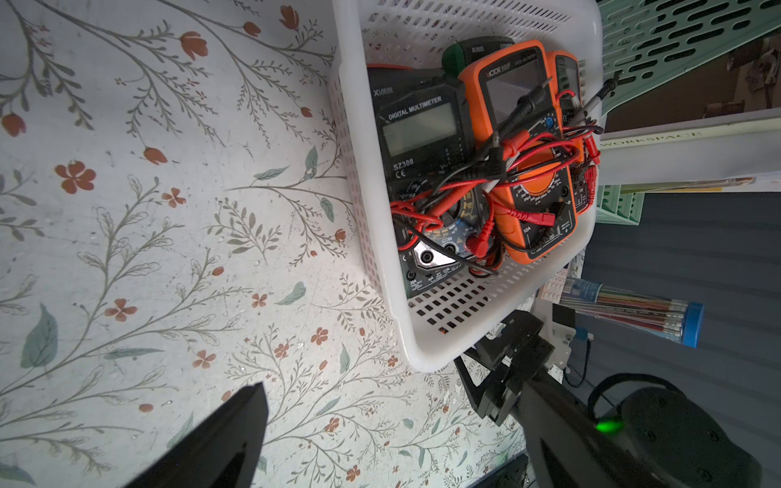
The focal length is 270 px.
Gripper needs to face the matt orange plastic multimeter at column 511, row 72. What's the shift across and up/down? [inches] Answer in a sentence. Translate 3.9 in right and 4.1 in up.
fingers to the white perforated basket at column 568, row 27 how far
[inches] Answer in a sentence. That's about 14.5 in.
Moving forward 5 in along where it's aimed, does the hand stay short of the matt orange plastic multimeter at column 511, row 72? yes
